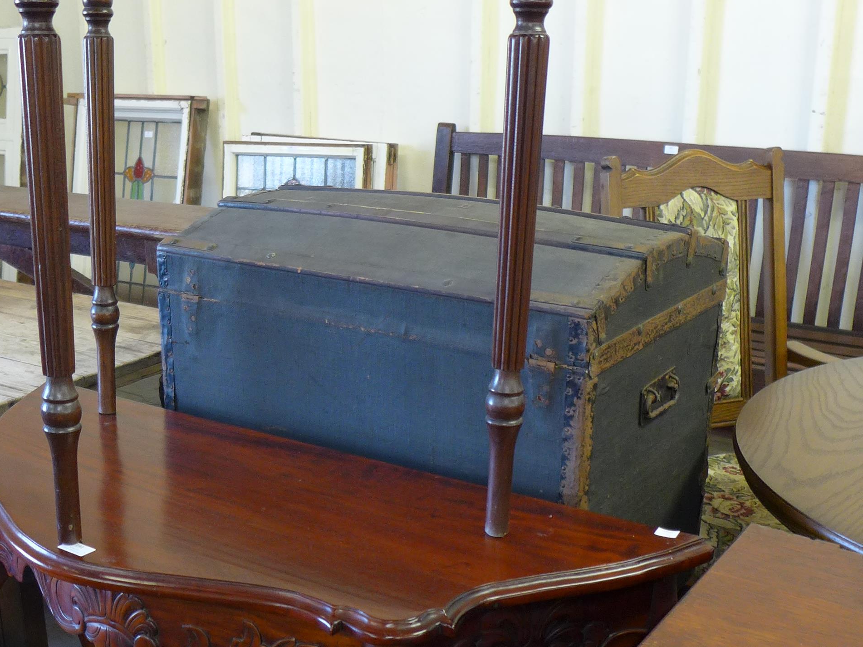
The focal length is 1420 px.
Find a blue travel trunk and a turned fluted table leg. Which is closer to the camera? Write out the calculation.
Blue travel trunk: pixel (424, 344), depth ≈ 173.0 cm
Turned fluted table leg: pixel (522, 129), depth ≈ 141.4 cm
Depths: 141.4 < 173.0
Closer to the camera: turned fluted table leg
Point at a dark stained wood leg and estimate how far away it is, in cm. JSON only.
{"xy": [51, 205], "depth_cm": 150.9}
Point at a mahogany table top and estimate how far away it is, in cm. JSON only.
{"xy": [287, 524], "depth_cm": 161.4}
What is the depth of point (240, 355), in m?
1.936
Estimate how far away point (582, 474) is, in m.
1.660
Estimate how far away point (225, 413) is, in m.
1.990
